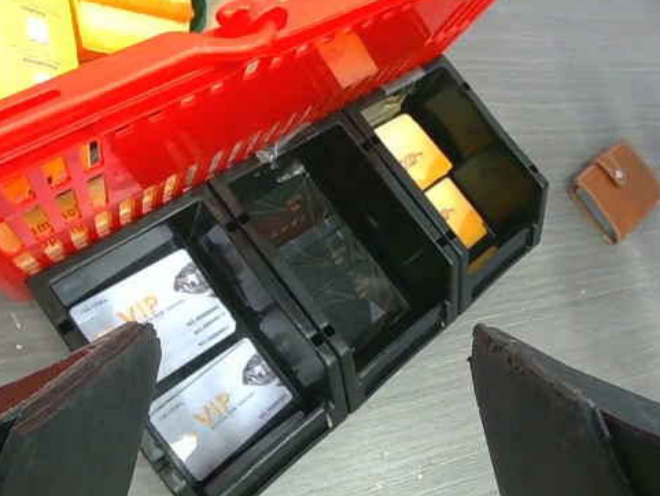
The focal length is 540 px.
Would moving the gripper 6 inches in its pointing direction leave it still before the VIP credit card at (x=224, y=403)?
1. No 2. Yes

1

Which way is the VIP credit card at (x=224, y=403) from the fingertips, left or right, and how far?
1. left by 2.6 inches 2. right by 2.6 inches

1

